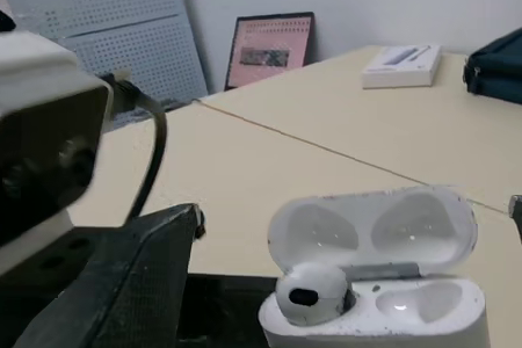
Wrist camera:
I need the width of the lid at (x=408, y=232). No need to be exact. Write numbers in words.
two centimetres
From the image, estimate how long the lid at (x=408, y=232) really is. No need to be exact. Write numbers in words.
five centimetres
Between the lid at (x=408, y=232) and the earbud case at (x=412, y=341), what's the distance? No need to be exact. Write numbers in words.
three centimetres
